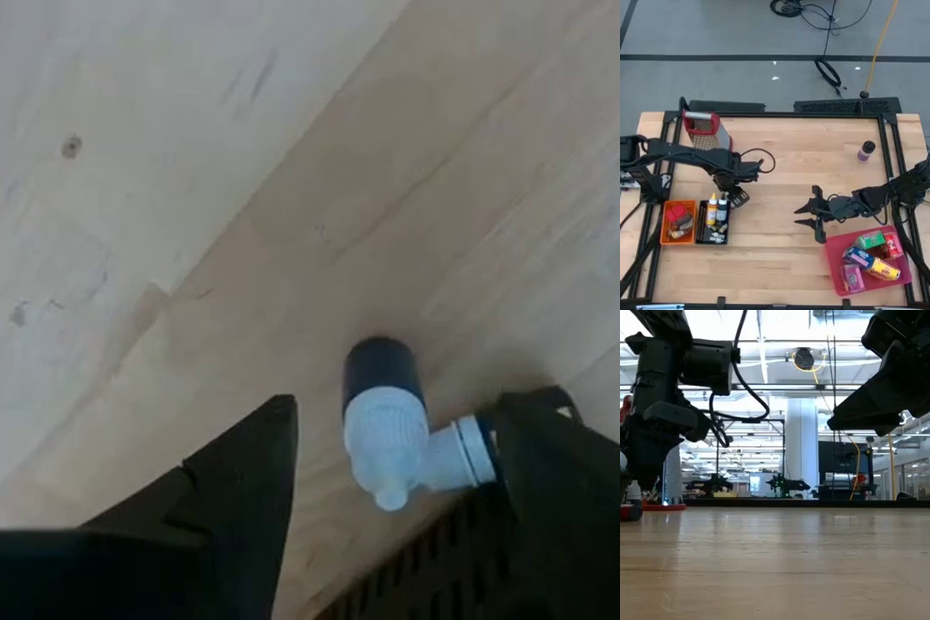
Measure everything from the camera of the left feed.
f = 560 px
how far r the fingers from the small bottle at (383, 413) 0.2 centimeters
